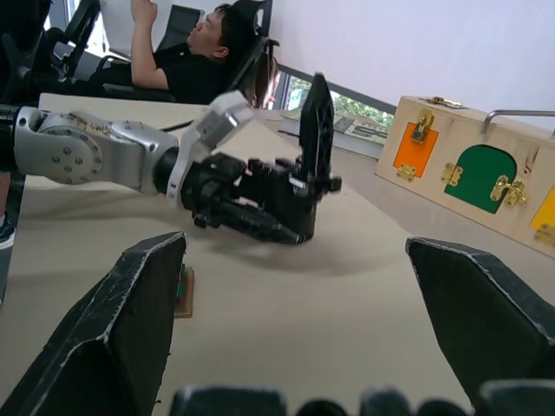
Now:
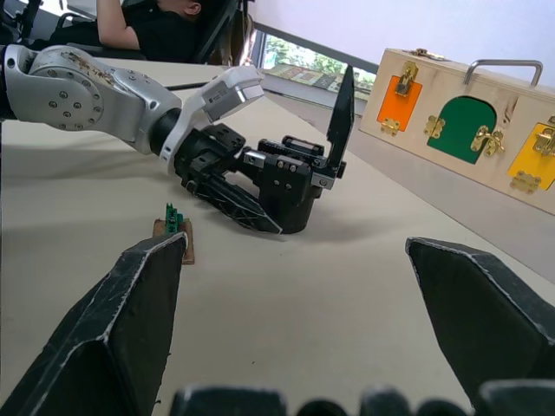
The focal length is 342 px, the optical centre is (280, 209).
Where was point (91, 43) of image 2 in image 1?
[125, 84]
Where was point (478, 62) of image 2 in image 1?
[495, 112]
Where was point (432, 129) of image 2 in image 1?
[449, 176]
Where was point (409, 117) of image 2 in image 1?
[426, 163]
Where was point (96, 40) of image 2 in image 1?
[129, 81]
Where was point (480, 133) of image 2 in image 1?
[500, 183]
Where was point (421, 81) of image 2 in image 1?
[437, 128]
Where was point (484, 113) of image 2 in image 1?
[503, 162]
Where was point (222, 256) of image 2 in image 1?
[220, 311]
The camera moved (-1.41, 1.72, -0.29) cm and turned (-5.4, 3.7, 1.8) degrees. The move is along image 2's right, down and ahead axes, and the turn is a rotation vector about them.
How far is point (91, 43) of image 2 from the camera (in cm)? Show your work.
In image 1: (125, 84)
Lens distortion: small
Without the rotation = (125, 84) rotated by (5.4, -3.7, -1.8) degrees = (86, 47)
Parallax in x = 86 - 91 = -5 px, too small to triangulate
Depth by eye: about 111.1 cm
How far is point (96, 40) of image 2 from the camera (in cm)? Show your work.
In image 1: (129, 81)
Lens distortion: small
Without the rotation = (129, 81) rotated by (5.4, -3.7, -1.8) degrees = (90, 43)
Parallax in x = 90 - 96 = -6 px, too small to triangulate
Depth by eye: about 111.5 cm
